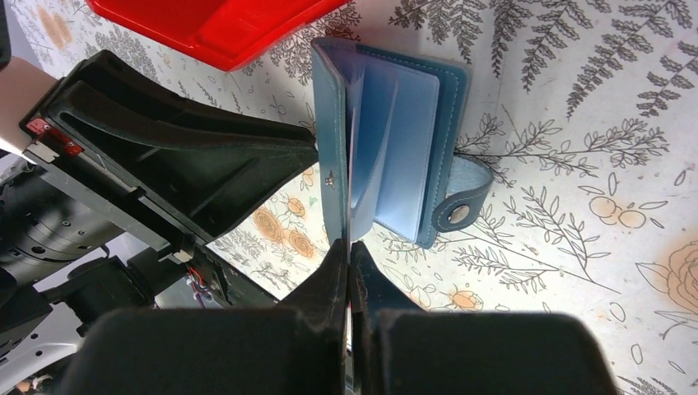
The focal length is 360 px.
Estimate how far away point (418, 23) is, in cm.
14.9
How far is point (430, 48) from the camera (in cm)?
15.1
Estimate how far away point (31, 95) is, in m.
0.16
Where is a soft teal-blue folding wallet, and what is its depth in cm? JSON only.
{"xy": [398, 184], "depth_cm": 17.1}
